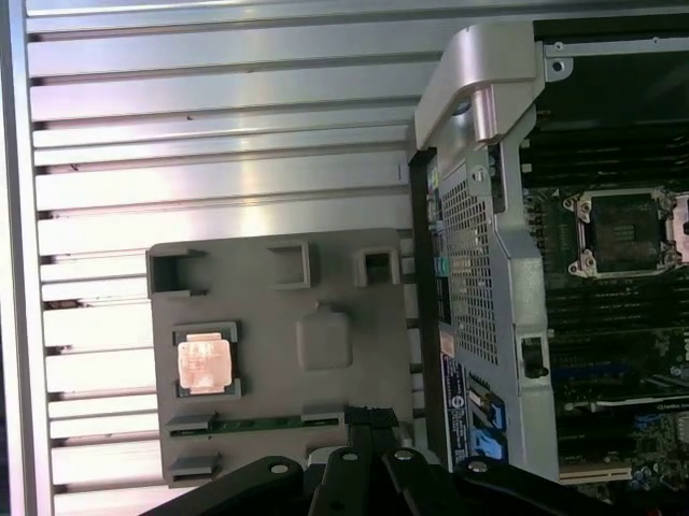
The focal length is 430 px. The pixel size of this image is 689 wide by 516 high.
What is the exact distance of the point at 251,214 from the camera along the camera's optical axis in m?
0.374

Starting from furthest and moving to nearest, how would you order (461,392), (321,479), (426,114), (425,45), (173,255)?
(425,45) → (461,392) → (173,255) → (426,114) → (321,479)

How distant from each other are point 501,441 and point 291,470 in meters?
0.164

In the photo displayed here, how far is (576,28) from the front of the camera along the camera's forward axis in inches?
8.31

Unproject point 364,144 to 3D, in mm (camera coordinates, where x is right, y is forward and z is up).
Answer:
(18, 379, 106)

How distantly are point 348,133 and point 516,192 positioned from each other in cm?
19.4

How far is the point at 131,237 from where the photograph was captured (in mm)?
371

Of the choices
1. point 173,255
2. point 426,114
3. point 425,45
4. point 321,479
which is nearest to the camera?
point 321,479

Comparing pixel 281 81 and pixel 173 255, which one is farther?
pixel 281 81

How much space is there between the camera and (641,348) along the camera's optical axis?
0.361 metres

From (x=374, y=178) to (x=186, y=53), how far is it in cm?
20.2

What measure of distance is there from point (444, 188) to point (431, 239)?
5.8cm

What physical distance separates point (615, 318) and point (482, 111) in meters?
0.248

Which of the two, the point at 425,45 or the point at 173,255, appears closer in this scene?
the point at 173,255

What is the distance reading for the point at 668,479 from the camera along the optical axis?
1.175 feet

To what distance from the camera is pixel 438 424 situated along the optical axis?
1.178 ft

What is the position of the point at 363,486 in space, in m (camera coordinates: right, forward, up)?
(0.004, 0.097, -0.051)

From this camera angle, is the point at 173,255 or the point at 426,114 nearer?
the point at 426,114

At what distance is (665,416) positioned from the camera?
360 millimetres

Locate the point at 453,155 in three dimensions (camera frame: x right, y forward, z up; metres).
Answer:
(0.073, 0.284, 0.072)

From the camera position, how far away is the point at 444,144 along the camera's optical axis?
0.303m

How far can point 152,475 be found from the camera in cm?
36.6

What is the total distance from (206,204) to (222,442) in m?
0.206
